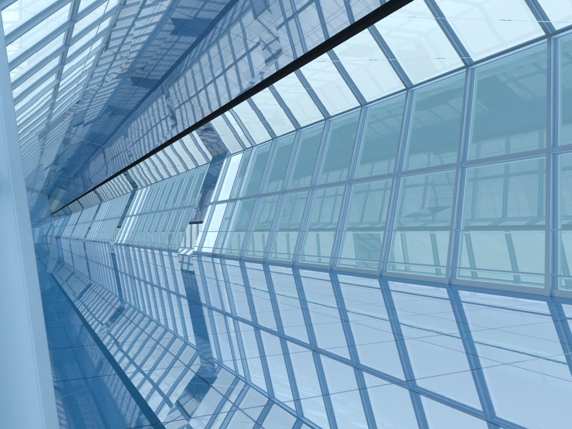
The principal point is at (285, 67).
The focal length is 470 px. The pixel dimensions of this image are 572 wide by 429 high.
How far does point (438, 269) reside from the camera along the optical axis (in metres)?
43.3

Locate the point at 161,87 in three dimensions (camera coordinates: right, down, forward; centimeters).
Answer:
(-269, 45, 1024)

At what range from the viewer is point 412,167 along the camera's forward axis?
4581 centimetres

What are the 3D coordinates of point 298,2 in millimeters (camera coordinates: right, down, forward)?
(165, -848, 6206)

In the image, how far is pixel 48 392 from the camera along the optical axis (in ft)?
2.63

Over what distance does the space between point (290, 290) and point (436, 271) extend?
40890 mm

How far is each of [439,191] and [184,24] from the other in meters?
44.1

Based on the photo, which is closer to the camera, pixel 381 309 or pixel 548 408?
pixel 548 408

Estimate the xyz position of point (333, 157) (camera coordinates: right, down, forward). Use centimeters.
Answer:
(427, 812, 4233)

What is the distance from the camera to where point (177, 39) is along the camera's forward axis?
7885 millimetres

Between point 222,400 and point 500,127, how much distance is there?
54.4 metres

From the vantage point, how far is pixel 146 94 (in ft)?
35.5

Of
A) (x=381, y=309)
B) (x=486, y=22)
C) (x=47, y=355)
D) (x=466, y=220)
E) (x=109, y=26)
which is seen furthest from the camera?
(x=466, y=220)

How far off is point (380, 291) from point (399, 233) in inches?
1483

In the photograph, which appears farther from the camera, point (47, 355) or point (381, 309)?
point (381, 309)

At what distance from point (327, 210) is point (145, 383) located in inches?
1496

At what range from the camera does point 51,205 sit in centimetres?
5329

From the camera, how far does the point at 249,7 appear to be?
21.5 ft

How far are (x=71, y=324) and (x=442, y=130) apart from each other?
4827cm

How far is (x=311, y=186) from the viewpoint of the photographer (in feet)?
48.3

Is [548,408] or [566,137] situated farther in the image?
[566,137]

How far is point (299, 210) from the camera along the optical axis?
1503 inches

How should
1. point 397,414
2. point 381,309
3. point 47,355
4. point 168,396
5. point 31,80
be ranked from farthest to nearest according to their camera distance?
point 31,80 > point 381,309 > point 168,396 > point 397,414 > point 47,355
